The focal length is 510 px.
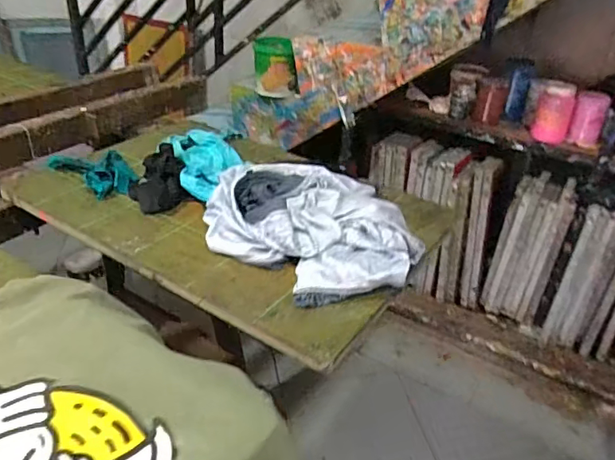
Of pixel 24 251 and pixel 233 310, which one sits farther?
pixel 24 251

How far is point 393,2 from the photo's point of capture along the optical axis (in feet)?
5.082

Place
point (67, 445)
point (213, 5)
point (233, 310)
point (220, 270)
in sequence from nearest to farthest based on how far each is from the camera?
point (67, 445) → point (233, 310) → point (220, 270) → point (213, 5)

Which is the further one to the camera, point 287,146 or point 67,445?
point 287,146

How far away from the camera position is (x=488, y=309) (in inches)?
78.14

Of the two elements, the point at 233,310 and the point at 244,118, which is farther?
the point at 244,118

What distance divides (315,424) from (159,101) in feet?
3.225

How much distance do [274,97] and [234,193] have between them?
4.150ft

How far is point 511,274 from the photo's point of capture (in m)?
1.886

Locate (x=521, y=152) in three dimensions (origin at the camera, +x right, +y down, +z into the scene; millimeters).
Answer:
(734, -266, 1755)

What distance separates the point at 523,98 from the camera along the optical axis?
1769 mm

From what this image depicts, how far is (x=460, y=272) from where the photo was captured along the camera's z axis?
1956mm

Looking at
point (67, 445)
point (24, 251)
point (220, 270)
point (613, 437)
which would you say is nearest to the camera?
point (67, 445)

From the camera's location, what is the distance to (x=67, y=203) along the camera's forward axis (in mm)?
795

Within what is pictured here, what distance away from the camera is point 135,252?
2.231 ft

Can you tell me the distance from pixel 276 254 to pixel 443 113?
1.404 meters

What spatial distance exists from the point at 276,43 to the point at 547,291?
133.2 cm

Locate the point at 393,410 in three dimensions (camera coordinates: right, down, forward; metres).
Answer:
(0.261, 0.549, 1.553)

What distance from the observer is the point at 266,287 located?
0.627 metres

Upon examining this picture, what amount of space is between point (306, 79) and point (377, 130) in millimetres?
369

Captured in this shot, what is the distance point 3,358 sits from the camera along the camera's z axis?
1.654 feet

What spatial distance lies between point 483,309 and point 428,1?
1.140 metres

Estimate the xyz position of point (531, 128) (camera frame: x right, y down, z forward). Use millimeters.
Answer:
(759, -344, 1732)
